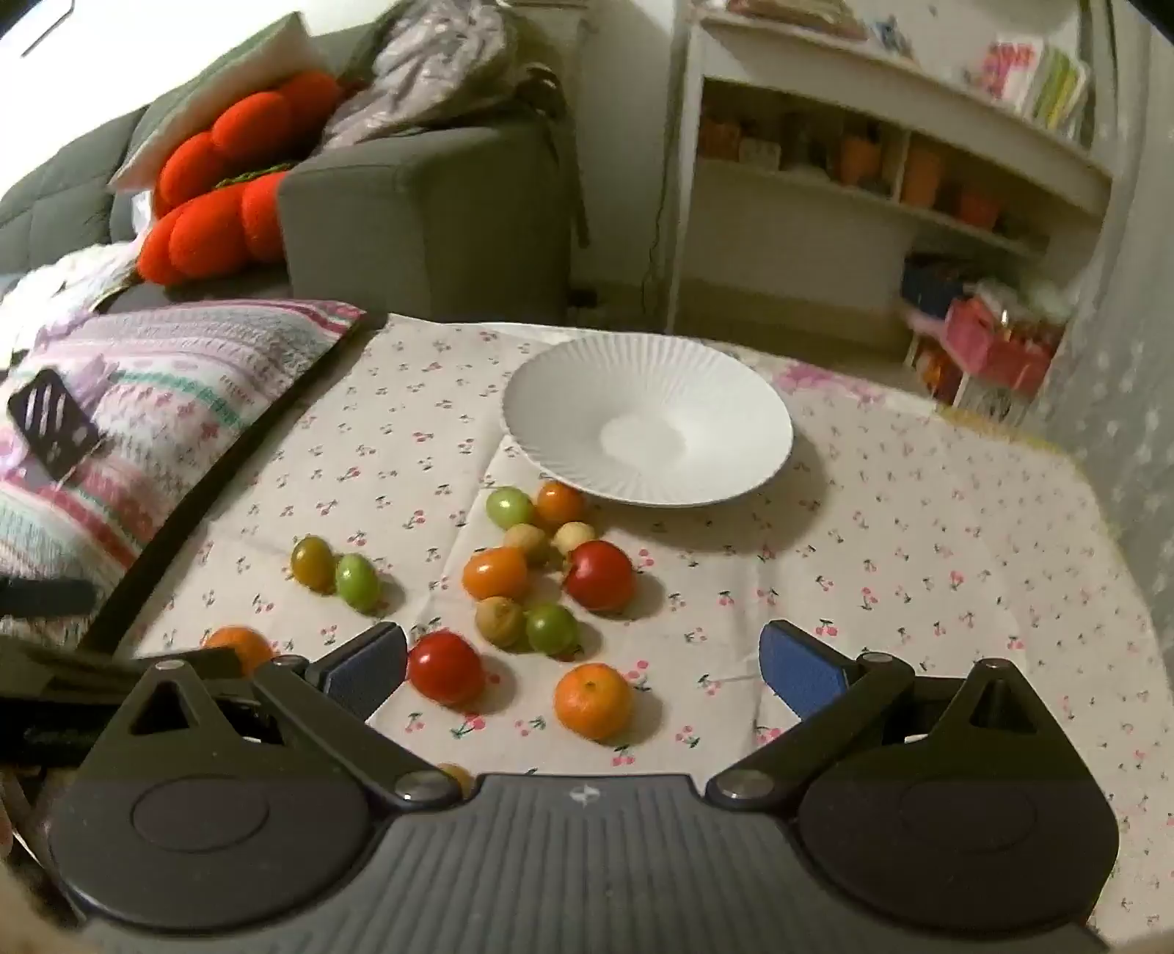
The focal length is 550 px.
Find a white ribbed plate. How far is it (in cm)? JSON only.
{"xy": [633, 419], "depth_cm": 43.4}
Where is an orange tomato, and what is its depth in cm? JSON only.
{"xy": [495, 571], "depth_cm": 29.8}
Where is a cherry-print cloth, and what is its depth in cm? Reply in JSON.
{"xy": [931, 541], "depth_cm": 35.8}
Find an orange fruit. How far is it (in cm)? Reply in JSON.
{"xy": [593, 697], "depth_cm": 24.3}
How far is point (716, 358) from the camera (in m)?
0.445
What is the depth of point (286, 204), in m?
0.461
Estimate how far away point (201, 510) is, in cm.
35.0
